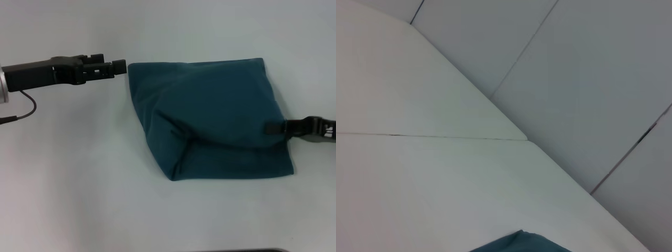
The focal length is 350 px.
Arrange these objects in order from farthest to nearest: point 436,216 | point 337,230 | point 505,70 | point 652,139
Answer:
1. point 505,70
2. point 652,139
3. point 436,216
4. point 337,230

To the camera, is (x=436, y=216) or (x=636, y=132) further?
(x=636, y=132)

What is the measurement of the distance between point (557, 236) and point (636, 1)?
0.580m

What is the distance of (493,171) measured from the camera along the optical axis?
62.6cm

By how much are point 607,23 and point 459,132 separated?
0.466 m

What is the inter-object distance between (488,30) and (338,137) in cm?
69.8

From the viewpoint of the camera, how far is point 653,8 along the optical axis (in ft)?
2.680

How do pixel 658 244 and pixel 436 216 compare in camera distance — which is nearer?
pixel 436 216

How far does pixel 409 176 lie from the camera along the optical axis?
17.91 inches

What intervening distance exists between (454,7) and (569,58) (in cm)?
42.3

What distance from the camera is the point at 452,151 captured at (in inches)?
23.30

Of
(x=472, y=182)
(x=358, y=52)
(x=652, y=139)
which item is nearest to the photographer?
(x=472, y=182)

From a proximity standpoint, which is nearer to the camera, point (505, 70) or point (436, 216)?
point (436, 216)

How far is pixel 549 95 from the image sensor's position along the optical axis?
94.2 cm

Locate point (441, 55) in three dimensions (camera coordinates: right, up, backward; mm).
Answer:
(-195, 218, -1095)

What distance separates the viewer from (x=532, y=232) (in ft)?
1.738

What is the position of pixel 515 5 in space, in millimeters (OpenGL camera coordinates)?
(31, 339, -998)

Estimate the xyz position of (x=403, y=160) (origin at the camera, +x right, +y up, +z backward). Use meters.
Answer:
(-0.137, -0.047, -0.479)

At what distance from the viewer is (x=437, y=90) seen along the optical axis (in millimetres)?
805

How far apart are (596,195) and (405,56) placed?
577 millimetres

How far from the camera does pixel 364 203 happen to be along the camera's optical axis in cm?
36.7

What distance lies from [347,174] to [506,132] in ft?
1.627

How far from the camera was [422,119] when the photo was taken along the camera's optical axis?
0.623 meters
